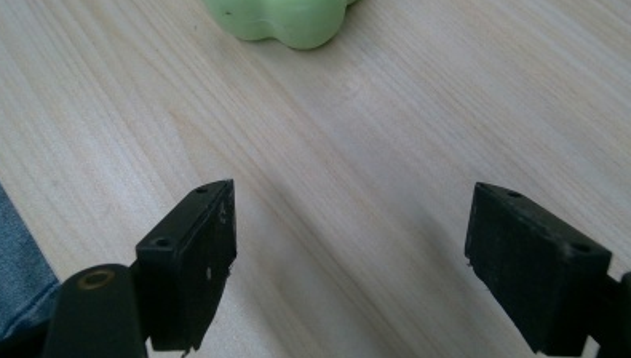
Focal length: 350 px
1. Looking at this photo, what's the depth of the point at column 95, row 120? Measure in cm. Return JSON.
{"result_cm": 13.7}
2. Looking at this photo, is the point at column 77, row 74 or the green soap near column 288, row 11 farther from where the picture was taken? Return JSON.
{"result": "point at column 77, row 74"}
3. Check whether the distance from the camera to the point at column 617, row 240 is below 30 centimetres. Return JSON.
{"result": true}
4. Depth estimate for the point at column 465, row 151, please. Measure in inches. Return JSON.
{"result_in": 4.9}
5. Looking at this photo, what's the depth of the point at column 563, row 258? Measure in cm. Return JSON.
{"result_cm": 6.2}
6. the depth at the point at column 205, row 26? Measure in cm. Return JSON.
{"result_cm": 14.3}
